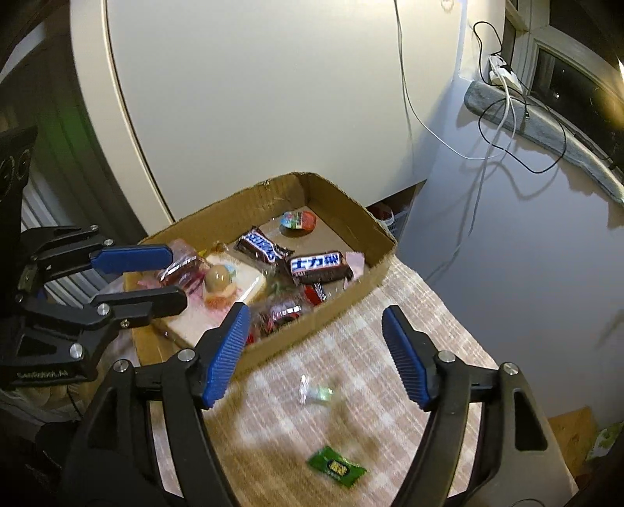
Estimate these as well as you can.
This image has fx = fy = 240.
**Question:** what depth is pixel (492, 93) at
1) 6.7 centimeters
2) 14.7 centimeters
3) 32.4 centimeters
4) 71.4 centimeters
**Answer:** 3

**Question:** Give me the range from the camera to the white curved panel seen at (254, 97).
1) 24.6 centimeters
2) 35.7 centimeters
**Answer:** 1

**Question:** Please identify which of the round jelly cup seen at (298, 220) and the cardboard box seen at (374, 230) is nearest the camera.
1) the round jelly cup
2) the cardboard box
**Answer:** 2

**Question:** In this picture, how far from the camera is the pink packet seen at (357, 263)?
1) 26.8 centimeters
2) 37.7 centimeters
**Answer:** 1

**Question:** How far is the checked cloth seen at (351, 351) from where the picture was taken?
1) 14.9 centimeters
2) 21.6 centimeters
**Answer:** 2

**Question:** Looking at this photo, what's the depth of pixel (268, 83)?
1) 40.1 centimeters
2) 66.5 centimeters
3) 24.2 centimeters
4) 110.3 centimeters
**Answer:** 3

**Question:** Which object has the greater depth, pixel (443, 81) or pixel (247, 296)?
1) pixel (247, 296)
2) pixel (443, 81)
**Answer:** 2

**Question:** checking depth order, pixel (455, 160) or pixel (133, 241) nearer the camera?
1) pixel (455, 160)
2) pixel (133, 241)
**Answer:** 2

